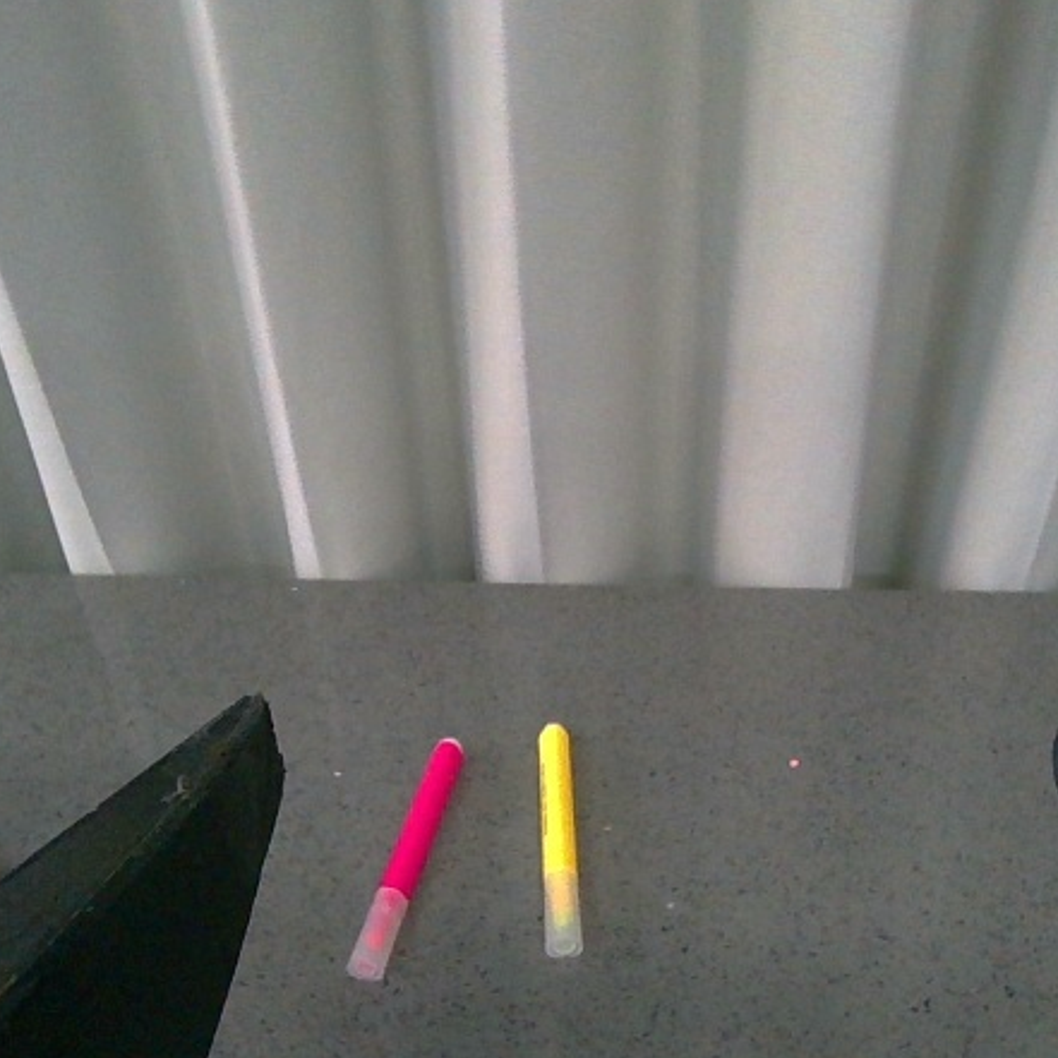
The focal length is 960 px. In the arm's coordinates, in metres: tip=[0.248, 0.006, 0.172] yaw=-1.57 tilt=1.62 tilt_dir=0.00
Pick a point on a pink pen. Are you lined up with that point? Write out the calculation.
Pink pen: pixel (397, 886)
Going straight down, the gripper lands: below the image
Offset right in the image ≈ -0.096 m
Offset up in the image ≈ 0.224 m
Image right, in the arm's axes = (cos(yaw), sin(yaw)) = (cos(-1.57), sin(-1.57)) = (0.001, -1.000)
Image up, in the arm's axes = (-sin(yaw), cos(yaw)) = (1.000, 0.001)
Move = offset right × image right + offset up × image up = -0.096 × (0.001, -1.000) + 0.224 × (1.000, 0.001) = (0.224, 0.096) m
Goal = tip + move = (0.248, 0.006) + (0.224, 0.096) = (0.472, 0.102) m
Length of the move = √(0.224² + 0.096²) = 0.244 m
Lined up (within 0.02 m)? 0.244 ≥ 0.02, so no
